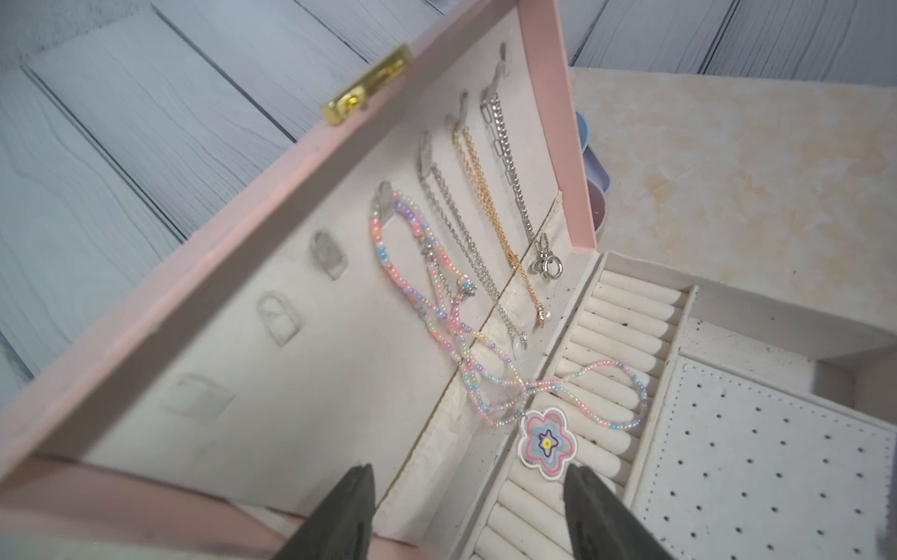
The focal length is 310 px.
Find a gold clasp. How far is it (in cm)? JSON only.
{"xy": [390, 66], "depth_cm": 8.7}
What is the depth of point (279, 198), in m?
0.080
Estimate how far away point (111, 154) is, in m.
0.334
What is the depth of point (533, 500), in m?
0.177
